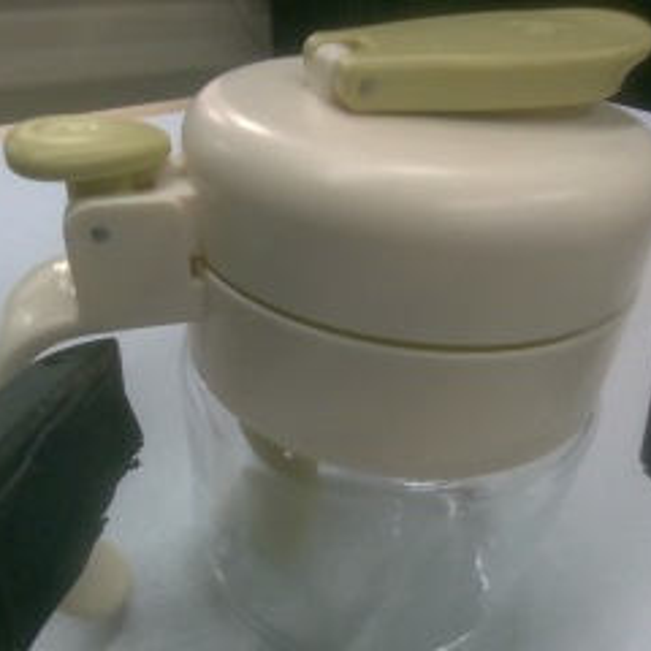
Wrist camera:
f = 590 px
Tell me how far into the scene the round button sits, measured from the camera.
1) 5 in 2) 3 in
2)
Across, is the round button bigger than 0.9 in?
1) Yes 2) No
2)
